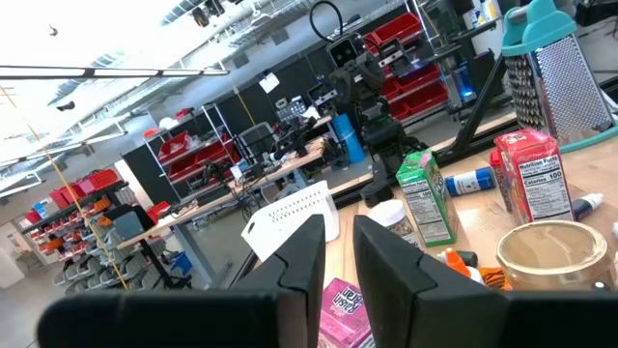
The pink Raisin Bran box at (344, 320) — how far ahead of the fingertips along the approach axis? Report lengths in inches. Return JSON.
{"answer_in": 3.3}
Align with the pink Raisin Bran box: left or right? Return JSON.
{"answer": "right"}
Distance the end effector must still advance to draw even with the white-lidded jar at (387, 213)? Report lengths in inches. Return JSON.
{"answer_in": 9.2}
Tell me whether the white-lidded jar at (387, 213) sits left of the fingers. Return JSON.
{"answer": false}
